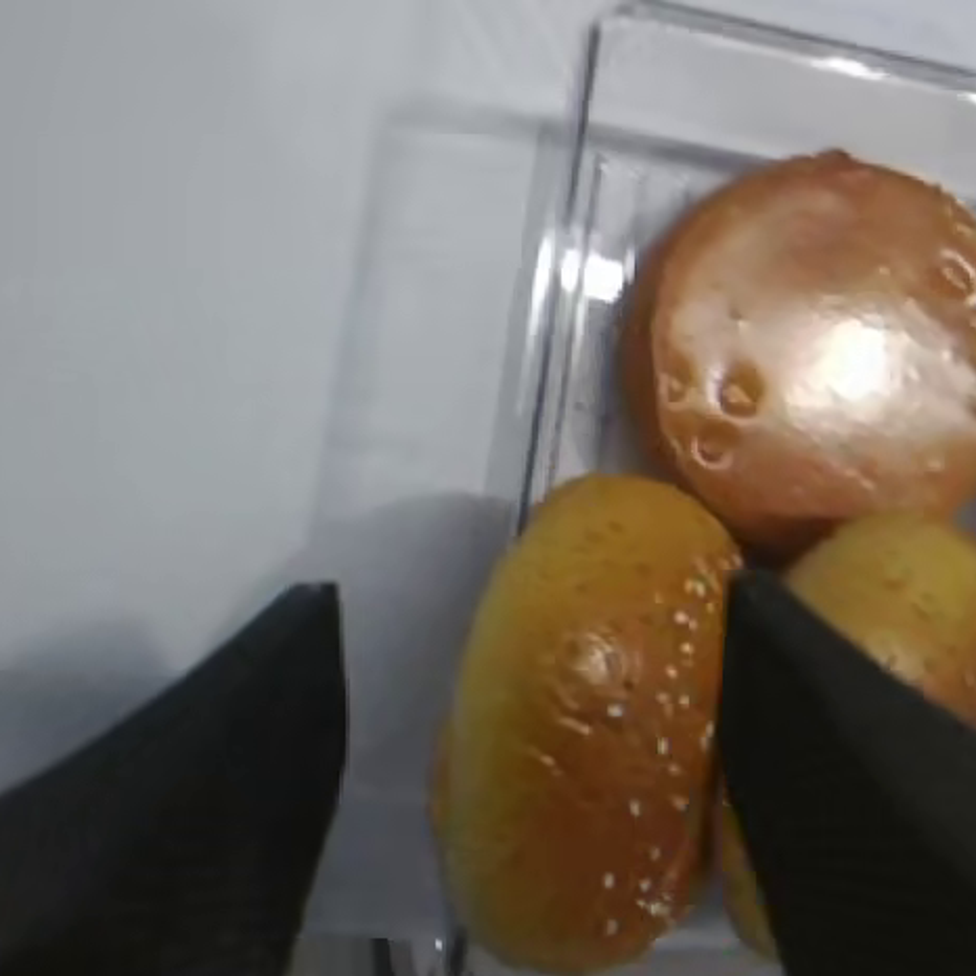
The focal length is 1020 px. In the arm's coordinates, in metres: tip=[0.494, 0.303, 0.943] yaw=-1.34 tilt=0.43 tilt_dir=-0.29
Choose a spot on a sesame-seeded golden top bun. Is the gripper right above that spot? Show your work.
Sesame-seeded golden top bun: pixel (587, 744)
Spot straight below the gripper: (468, 631)
Error right in the picture ~ 0.017 m
Error up in the picture ~ -0.017 m
Picture right, in the arm's axes = (cos(yaw), sin(yaw)) = (cos(-1.34), sin(-1.34)) = (0.229, -0.973)
Picture up, in the arm's axes = (-sin(yaw), cos(yaw)) = (0.973, 0.229)
Move = error right * picture right + error up * picture up = 0.017 * (0.229, -0.973) + (-0.017) * (0.973, 0.229) = (-0.013, -0.020) m
Goal = tip + move = (0.494, 0.303) + (-0.013, -0.020) = (0.481, 0.283) m
Distance to move = sqrt((-0.013)**2 + (-0.020)**2) = 0.024 m
Lined up (within 0.02 m)? 0.024 >= 0.02, so no
